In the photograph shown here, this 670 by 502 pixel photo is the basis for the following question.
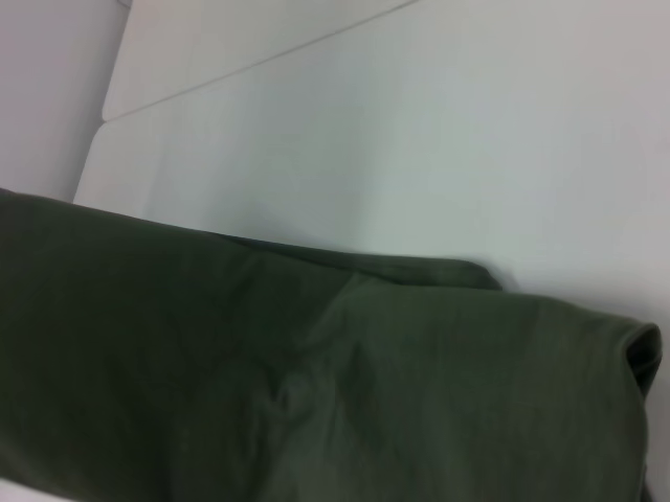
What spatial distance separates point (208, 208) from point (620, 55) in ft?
1.272

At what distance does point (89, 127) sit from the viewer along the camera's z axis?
921mm

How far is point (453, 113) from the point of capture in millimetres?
413

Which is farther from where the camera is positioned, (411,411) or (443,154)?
(443,154)

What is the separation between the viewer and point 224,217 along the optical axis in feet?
1.902

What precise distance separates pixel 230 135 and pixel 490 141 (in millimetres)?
309

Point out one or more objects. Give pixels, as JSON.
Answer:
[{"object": "folded band", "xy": [315, 388]}]

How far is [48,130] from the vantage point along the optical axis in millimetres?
885

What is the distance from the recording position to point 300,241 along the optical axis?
1.597ft

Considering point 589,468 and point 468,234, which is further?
point 468,234

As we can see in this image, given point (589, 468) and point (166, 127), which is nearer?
point (589, 468)

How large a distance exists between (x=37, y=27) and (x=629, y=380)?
88.4 centimetres

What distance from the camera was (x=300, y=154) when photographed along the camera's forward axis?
20.57 inches

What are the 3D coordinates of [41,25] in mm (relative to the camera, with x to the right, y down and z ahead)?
(-411, -313, 877)

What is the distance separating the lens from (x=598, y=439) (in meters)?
0.266

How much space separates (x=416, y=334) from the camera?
1.178 ft

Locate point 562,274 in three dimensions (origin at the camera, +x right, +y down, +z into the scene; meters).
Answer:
(0.112, 0.011, 0.324)
